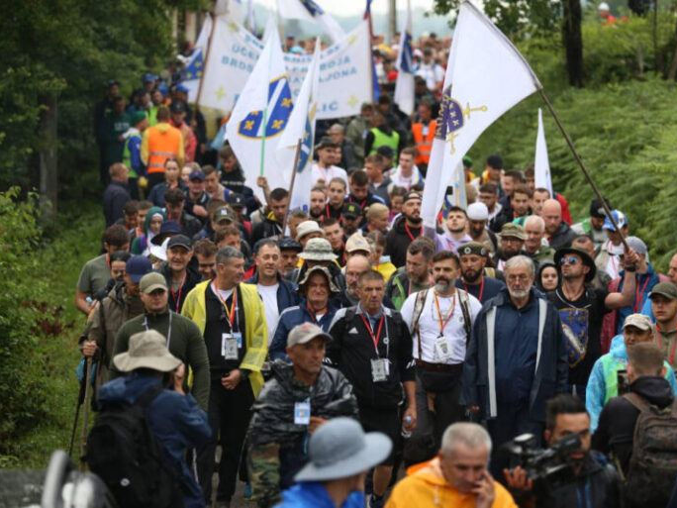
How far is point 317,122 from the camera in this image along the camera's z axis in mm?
25347

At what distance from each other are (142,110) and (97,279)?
12721 millimetres

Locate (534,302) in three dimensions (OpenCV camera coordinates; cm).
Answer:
(153, 38, 993)

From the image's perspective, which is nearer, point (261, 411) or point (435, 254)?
point (261, 411)

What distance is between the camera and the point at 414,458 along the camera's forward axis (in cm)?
1053

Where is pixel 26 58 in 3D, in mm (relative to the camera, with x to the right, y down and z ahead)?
(-4740, -2960, 19424)

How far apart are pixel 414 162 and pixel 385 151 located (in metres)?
1.59

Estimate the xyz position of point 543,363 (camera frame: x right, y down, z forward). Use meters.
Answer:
(1.57, 0.84, 9.75)

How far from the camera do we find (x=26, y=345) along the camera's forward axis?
13085 millimetres

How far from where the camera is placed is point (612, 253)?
13.2m

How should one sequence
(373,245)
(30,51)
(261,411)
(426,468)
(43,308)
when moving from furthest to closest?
(30,51) > (43,308) > (373,245) > (261,411) > (426,468)

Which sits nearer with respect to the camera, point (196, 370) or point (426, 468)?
point (426, 468)

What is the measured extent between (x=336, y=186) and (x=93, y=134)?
12395 millimetres

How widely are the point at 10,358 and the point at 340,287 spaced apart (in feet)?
12.6

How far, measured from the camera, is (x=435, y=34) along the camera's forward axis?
131 feet

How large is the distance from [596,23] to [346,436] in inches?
1033

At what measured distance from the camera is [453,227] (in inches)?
530

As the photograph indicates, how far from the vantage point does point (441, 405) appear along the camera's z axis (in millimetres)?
10479

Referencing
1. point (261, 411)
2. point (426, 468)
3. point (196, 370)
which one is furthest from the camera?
point (196, 370)

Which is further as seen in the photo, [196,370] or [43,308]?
[43,308]

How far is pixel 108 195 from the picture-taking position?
18352 millimetres

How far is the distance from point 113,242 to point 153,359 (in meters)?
4.92

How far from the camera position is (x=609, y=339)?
11405mm
